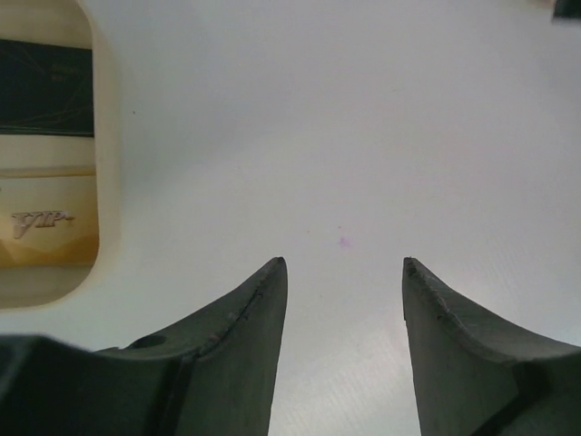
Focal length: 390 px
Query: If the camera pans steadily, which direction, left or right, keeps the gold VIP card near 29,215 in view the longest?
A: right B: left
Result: B
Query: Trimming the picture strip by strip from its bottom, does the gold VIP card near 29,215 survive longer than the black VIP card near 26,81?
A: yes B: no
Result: B
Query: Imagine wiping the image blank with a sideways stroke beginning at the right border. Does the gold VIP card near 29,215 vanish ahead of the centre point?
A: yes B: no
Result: B
